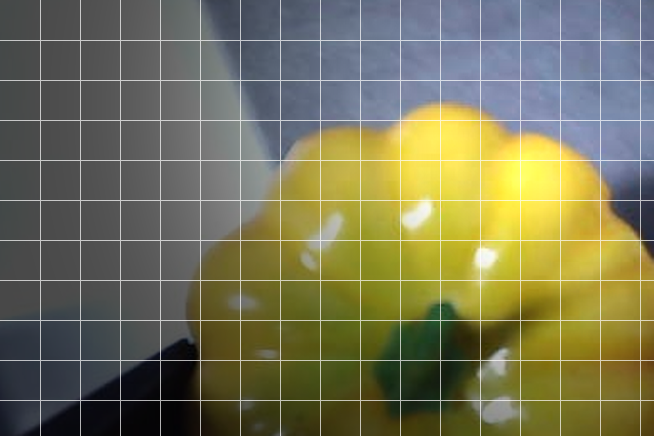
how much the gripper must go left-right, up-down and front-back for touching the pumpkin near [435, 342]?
0.0 cm to the left, 1.6 cm up, 1.8 cm back
